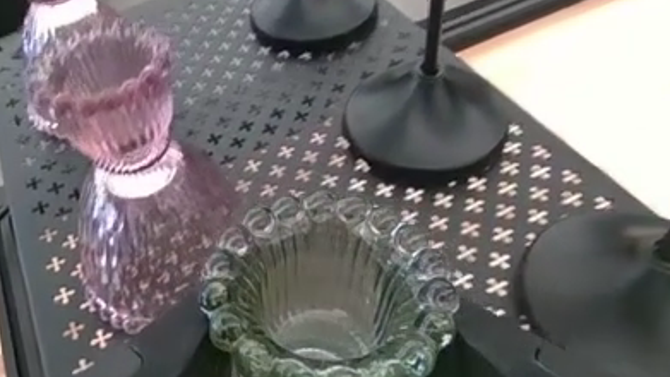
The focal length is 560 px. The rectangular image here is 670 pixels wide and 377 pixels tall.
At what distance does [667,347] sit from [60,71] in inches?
7.28

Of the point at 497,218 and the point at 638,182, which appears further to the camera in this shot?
the point at 638,182

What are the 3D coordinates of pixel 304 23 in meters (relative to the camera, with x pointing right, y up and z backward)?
(-0.017, 0.084, -0.286)

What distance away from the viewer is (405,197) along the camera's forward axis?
224mm

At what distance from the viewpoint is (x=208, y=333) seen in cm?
7.8

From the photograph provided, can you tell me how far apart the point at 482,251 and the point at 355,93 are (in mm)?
91

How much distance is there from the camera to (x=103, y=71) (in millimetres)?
149

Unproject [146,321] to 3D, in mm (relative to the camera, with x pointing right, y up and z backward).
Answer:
(-64, -45, -180)

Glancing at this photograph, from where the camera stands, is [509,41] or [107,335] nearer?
[107,335]

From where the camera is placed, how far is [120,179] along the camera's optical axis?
159mm

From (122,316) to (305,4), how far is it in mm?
184

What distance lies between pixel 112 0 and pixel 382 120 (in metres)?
2.34

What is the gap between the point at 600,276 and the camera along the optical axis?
0.18 meters

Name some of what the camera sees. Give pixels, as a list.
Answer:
- squat olive-tinted ribbed glass holder (326, 340)

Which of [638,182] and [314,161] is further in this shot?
[638,182]

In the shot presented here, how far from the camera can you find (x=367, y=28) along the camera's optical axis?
0.29m

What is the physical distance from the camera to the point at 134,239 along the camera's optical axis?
170 millimetres

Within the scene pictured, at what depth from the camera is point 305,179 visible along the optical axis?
234mm
